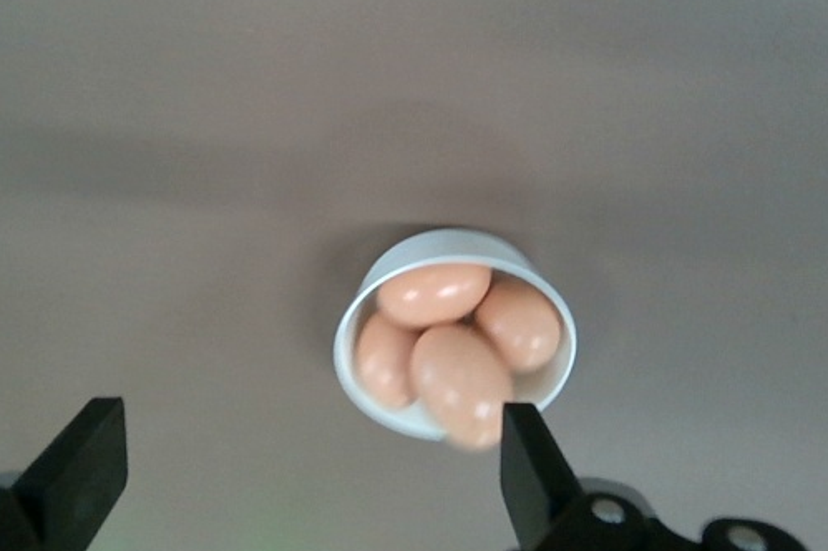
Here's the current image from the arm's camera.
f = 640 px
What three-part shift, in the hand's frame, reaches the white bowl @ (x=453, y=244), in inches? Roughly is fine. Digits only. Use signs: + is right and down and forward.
(2, 0, 6)
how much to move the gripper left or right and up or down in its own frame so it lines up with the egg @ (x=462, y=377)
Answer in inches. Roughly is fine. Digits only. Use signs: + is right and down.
(2, 2)
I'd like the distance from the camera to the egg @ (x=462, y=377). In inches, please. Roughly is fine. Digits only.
12
